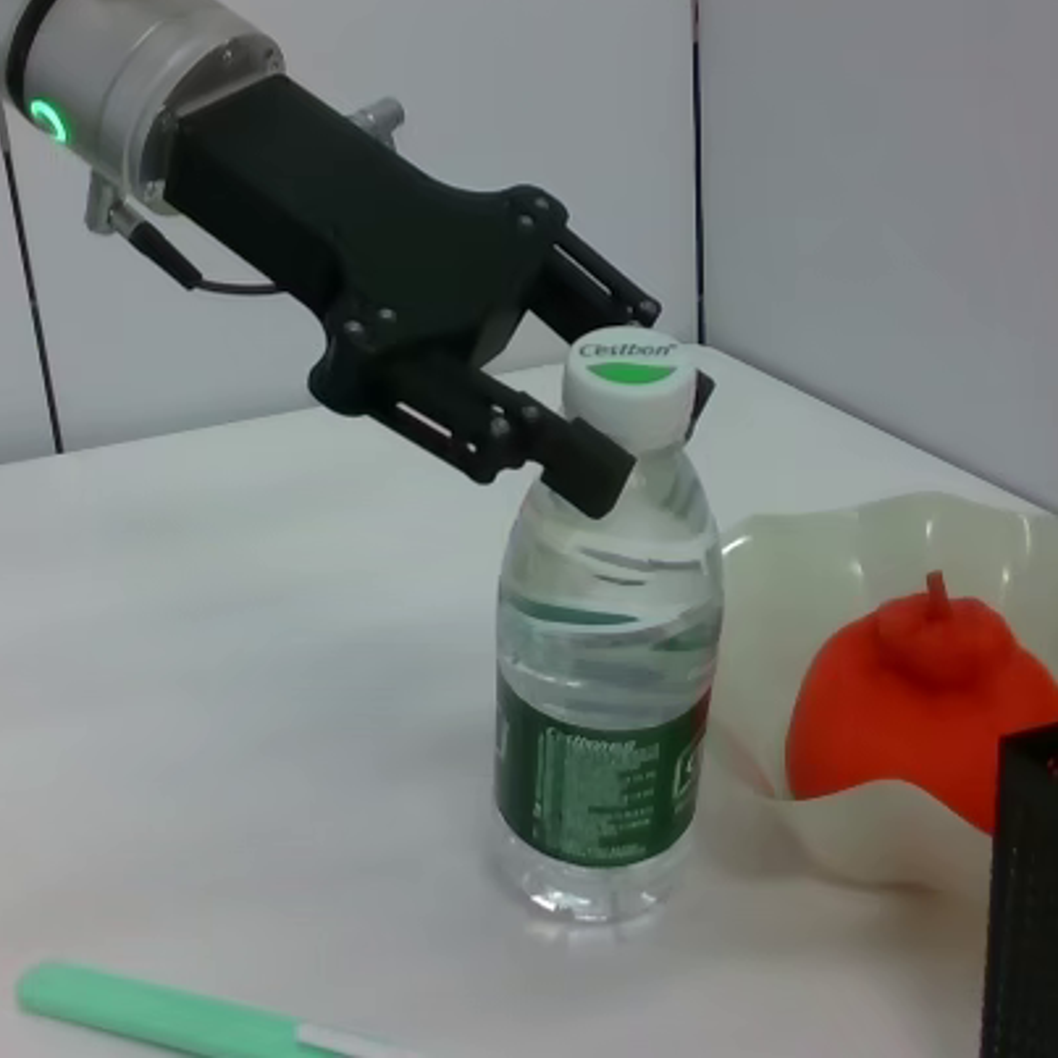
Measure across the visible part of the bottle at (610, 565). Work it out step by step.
Physical size: about 16.8 cm
Edges: (605, 920), (614, 327)
Size in the image = sqrt((614 - 605)^2 + (920 - 327)^2) = 593 px
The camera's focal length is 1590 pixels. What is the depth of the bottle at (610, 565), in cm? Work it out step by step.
Distance = focal length * physical size / size in the image = 1590 * 16.8 / 593 = 45.0 cm
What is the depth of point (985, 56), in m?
0.71
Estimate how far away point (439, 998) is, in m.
0.44
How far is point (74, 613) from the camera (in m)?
0.69
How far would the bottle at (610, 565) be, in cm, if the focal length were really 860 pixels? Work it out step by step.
Distance = focal length * physical size / size in the image = 860 * 16.8 / 593 = 24.4 cm
